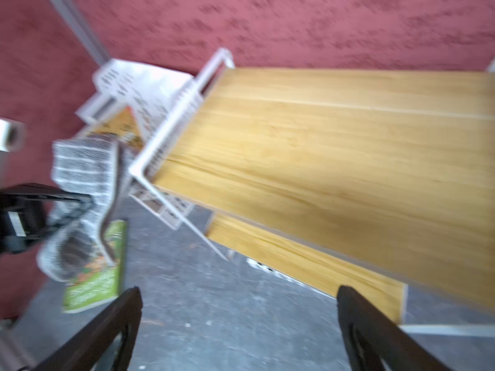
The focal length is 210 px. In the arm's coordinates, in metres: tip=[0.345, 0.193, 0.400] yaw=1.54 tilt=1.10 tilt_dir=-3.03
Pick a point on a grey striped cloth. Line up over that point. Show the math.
Grey striped cloth: at (92, 161)
Where the gripper would land: (288, 332)
Offset right in the picture ≈ -0.188 m
Offset up in the picture ≈ 0.144 m
Picture right, in the arm's axes = (cos(yaw), sin(yaw)) = (cos(1.54), sin(1.54)) = (0.031, 1.000)
Picture up, in the arm's axes = (-sin(yaw), cos(yaw)) = (-1.000, 0.031)
Move = offset right · picture right + offset up · picture up = -0.188 · (0.031, 1.000) + 0.144 · (-1.000, 0.031) = (-0.150, -0.184) m
New position = tip + move = (0.345, 0.193) + (-0.150, -0.184) = (0.195, 0.009) m
Distance to move = √((-0.150)² + (-0.184)²) = 0.237 m
Already lined up (within 0.02 m)? 0.237 ≥ 0.02, so no
